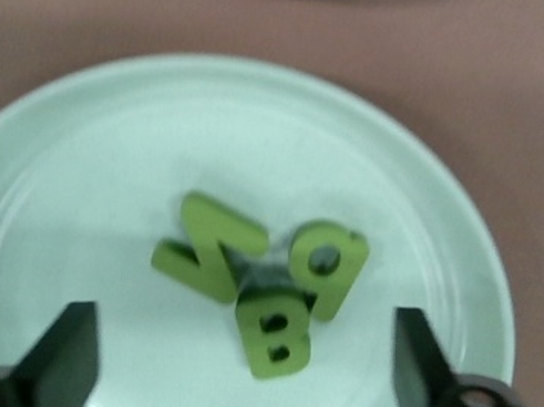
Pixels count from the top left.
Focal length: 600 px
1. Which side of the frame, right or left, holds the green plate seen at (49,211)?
Left
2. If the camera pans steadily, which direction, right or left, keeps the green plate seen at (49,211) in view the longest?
Left
